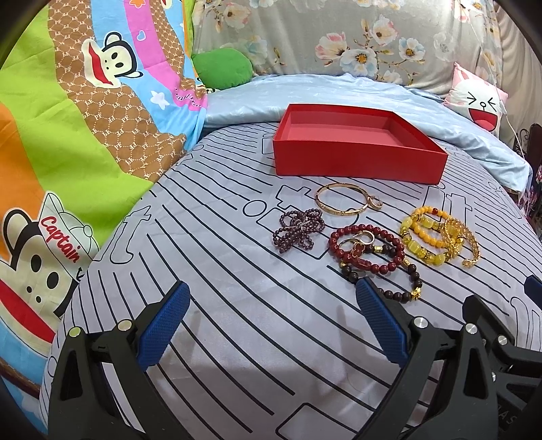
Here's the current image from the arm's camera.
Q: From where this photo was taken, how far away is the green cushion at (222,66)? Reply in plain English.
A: Approximately 80.9 centimeters.
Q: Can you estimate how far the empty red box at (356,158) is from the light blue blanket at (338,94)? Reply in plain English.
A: Approximately 47.4 centimeters.
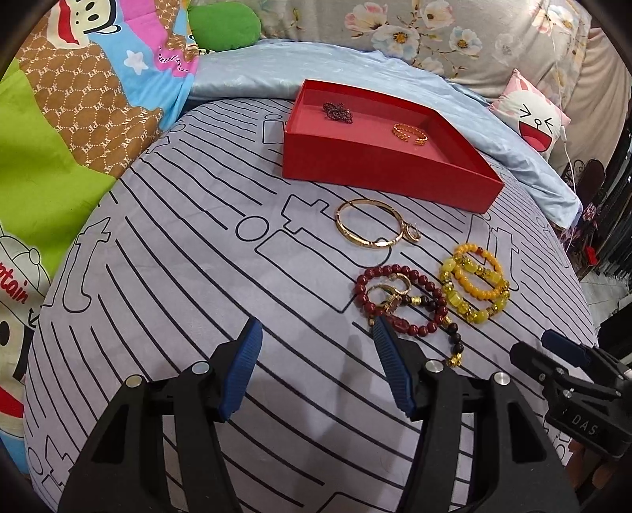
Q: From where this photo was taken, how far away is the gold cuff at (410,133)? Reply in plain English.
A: Approximately 35.1 centimeters.
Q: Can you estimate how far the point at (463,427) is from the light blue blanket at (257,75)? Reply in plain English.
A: Approximately 54.5 centimeters.
